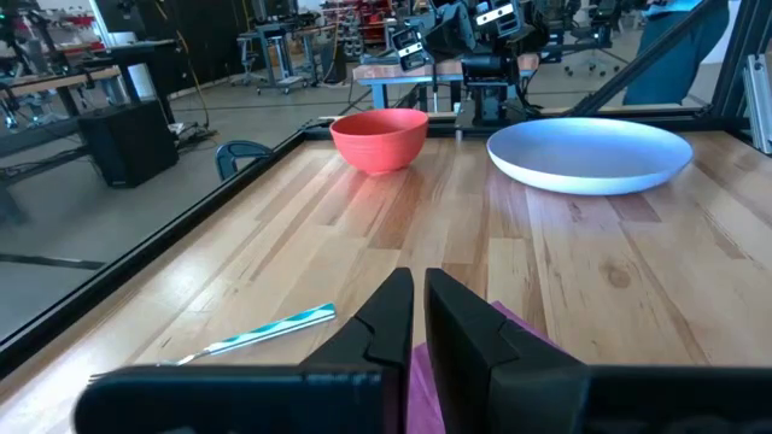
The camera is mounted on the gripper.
The direct distance between the bowl at x=379, y=136 and the plate at x=577, y=156 works out to 294 mm.
The real-world width of the bowl at x=379, y=136 is close to 128 mm.
